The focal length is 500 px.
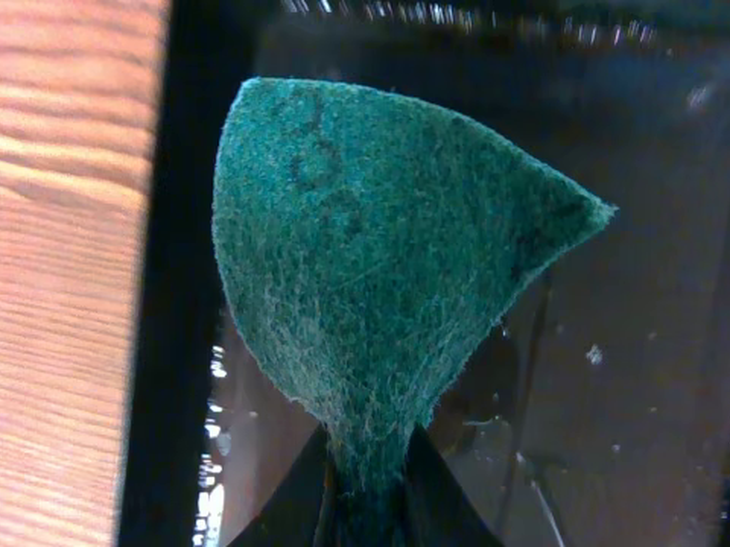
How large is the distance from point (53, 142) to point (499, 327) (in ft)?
0.56

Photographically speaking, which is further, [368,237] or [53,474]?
[53,474]

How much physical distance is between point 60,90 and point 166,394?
0.12m

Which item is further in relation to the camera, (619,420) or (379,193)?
(619,420)

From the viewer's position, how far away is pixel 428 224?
79 millimetres

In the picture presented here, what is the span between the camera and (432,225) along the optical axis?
0.259 feet

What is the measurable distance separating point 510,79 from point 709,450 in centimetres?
13.2

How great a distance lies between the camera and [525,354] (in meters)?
0.16

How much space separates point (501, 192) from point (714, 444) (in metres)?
0.13

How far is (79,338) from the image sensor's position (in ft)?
0.60

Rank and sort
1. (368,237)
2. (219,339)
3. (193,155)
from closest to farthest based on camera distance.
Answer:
(368,237)
(193,155)
(219,339)

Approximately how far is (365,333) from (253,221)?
0.03 metres

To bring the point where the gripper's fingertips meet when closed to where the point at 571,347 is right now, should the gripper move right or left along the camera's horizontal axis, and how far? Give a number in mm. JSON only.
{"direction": "right", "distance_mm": 66}

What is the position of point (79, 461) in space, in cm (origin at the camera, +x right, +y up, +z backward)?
(-10.7, -7.1, -18.5)

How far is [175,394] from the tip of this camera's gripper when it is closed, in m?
0.08

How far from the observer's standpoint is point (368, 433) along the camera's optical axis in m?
0.08

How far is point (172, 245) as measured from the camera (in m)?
0.14

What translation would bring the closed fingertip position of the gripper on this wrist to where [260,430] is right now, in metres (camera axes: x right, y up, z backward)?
(-0.036, -0.021, -0.077)

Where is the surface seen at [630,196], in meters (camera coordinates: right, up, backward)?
(0.082, 0.024, -0.152)

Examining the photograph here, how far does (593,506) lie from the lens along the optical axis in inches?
6.21

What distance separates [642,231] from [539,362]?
5.2 cm

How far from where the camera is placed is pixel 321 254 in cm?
7.8

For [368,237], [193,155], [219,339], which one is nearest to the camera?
[368,237]

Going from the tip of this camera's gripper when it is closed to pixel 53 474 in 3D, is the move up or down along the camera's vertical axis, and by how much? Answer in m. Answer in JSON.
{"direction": "down", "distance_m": 0.043}

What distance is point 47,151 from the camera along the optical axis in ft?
0.59

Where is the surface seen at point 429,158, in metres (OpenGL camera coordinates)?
(0.011, 0.019, -0.081)

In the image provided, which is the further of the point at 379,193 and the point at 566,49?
the point at 566,49
